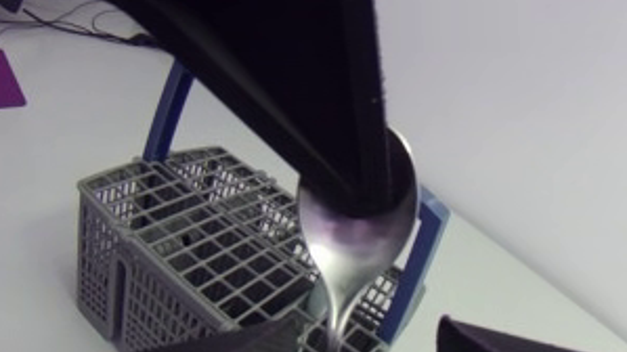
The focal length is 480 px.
(1) Find the distance between the spoon at (349, 233) and the camera.
Solution: 108mm.
(2) What's the camera-distance offset of pixel (535, 210) beyond pixel (189, 191)?
Solution: 358mm.
(3) I'm wondering how far pixel (101, 55) is from the spoon at (349, 233).
Solution: 888mm.
(4) Pixel (590, 101) is how far from pixel (252, 179)?
Solution: 526mm.
